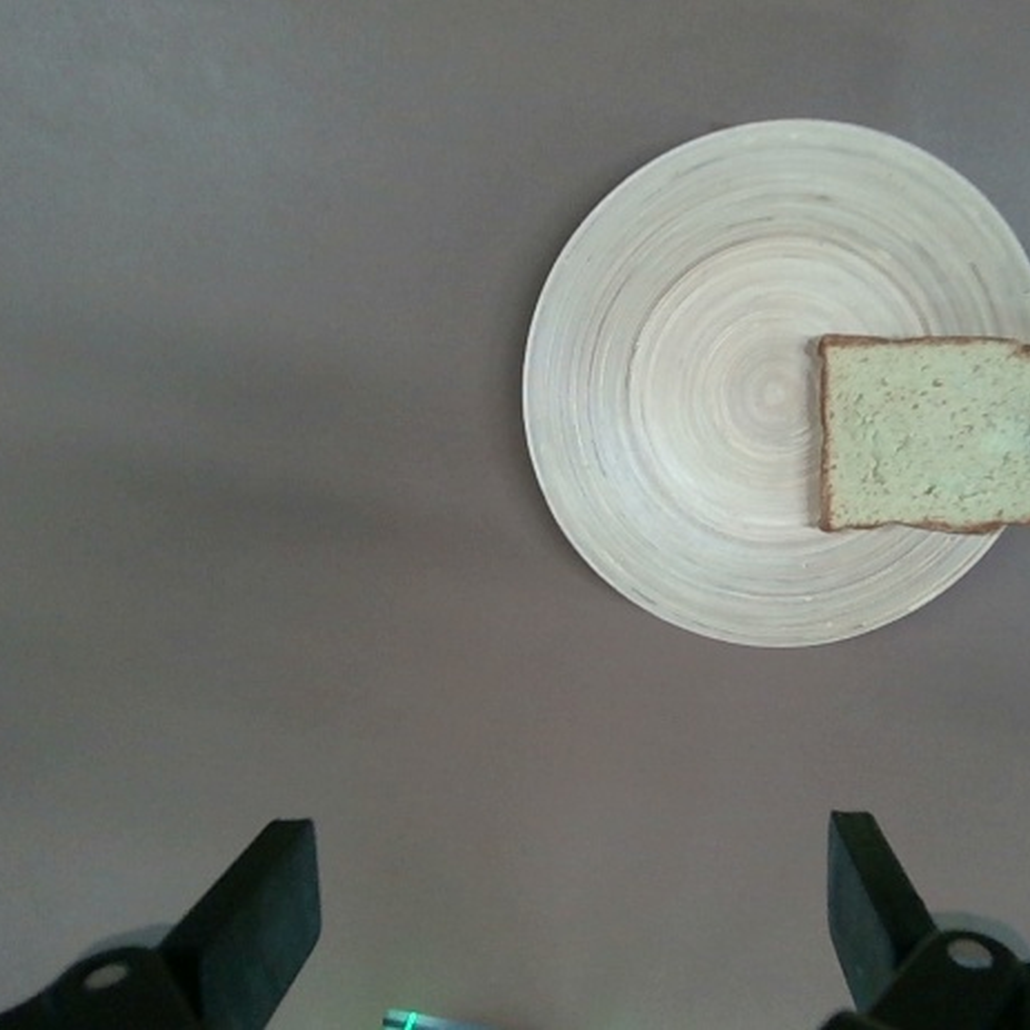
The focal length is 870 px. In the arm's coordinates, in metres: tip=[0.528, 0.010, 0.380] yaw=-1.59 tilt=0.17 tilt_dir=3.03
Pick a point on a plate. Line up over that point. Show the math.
Plate: at (692, 388)
Spot straight below the gripper: (624, 456)
Offset right in the picture ≈ 0.041 m
Offset up in the picture ≈ 0.040 m
Picture right, in the arm's axes = (cos(yaw), sin(yaw)) = (cos(-1.59), sin(-1.59)) = (-0.019, -1.000)
Picture up, in the arm's axes = (-sin(yaw), cos(yaw)) = (1.000, -0.019)
Move = offset right × picture right + offset up × picture up = 0.041 × (-0.019, -1.000) + 0.040 × (1.000, -0.019) = (0.039, -0.042) m
New position = tip + move = (0.528, 0.010) + (0.039, -0.042) = (0.567, -0.032) m
Distance to move = √(0.039² + (-0.042)²) = 0.057 m
Lined up already (within 0.02 m)? 0.057 ≥ 0.02, so no
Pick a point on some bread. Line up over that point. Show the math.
Bread: at (948, 430)
Spot straight below the gripper: (624, 456)
Offset right in the picture ≈ 0.184 m
Offset up in the picture ≈ 0.019 m
Picture right, in the arm's axes = (cos(yaw), sin(yaw)) = (cos(-1.59), sin(-1.59)) = (-0.019, -1.000)
Picture up, in the arm's axes = (-sin(yaw), cos(yaw)) = (1.000, -0.019)
Move = offset right × picture right + offset up × picture up = 0.184 × (-0.019, -1.000) + 0.019 × (1.000, -0.019) = (0.016, -0.184) m
New position = tip + move = (0.528, 0.010) + (0.016, -0.184) = (0.544, -0.174) m
Distance to move = √(0.016² + (-0.184)²) = 0.185 m
Lined up already (within 0.02 m)? 0.185 ≥ 0.02, so no
